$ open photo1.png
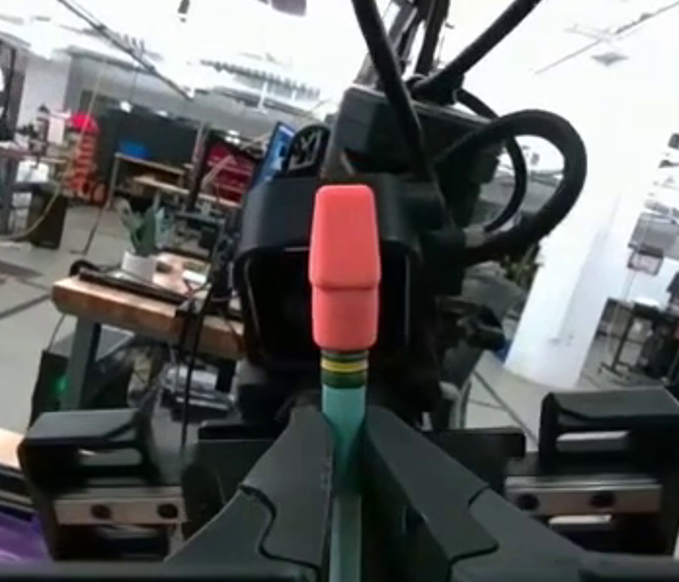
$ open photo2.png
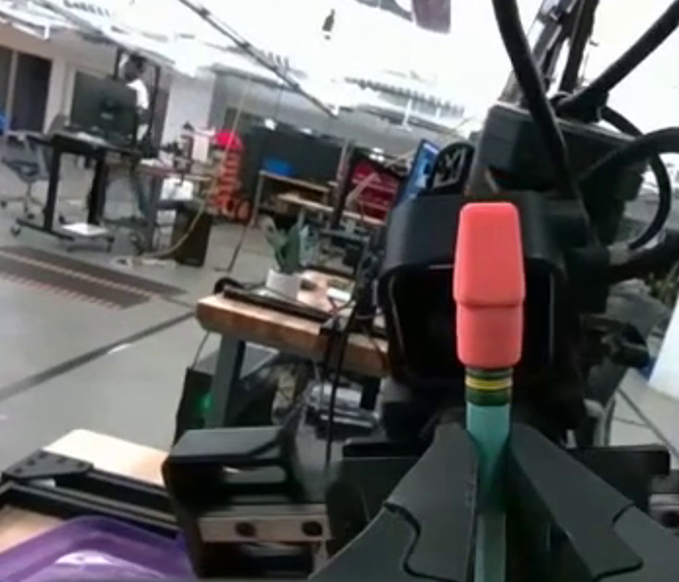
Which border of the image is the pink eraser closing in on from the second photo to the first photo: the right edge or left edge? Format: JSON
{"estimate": "left edge"}
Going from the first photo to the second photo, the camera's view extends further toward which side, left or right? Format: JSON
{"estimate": "left"}
